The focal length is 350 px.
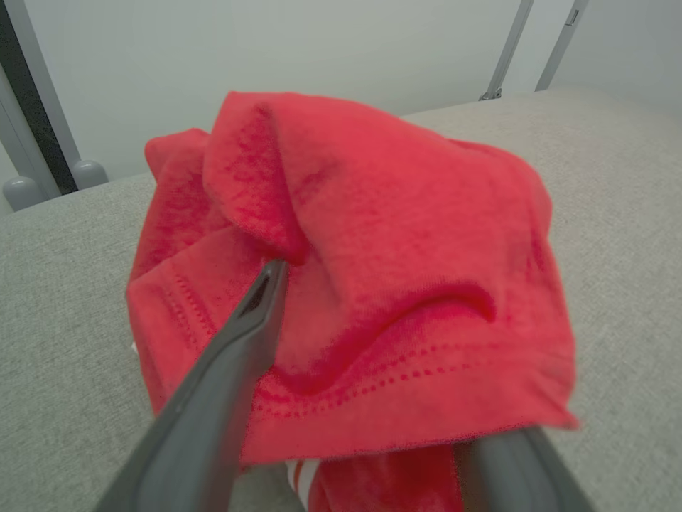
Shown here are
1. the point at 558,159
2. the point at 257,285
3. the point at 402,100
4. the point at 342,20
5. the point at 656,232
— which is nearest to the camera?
the point at 257,285

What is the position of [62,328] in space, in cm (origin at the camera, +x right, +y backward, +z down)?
(-13.8, -17.0, 3.6)

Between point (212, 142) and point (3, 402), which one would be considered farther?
point (3, 402)

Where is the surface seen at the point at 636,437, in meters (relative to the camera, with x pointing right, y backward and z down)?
(0.136, -0.149, 0.084)

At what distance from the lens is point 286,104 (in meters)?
0.092

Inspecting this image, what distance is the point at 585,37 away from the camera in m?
0.813

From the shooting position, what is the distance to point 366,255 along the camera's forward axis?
0.074m

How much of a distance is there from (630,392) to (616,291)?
73mm

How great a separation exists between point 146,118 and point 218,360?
53.9 centimetres

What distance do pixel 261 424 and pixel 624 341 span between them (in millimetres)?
207

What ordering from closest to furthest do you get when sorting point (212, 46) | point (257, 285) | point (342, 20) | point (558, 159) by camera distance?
point (257, 285) → point (558, 159) → point (212, 46) → point (342, 20)

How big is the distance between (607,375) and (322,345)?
0.174m

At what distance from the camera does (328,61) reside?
61.4cm

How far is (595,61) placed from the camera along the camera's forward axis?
0.811 metres

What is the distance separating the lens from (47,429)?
5.42 inches

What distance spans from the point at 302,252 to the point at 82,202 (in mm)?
242

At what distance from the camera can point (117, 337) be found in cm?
16.7

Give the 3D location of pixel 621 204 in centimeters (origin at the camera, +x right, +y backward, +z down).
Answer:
(24.6, -29.0, -4.5)

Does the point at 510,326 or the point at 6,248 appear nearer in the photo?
the point at 510,326

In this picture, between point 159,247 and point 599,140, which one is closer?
point 159,247

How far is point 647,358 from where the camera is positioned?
0.180 m

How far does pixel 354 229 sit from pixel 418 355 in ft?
0.097

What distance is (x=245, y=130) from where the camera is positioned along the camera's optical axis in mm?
95
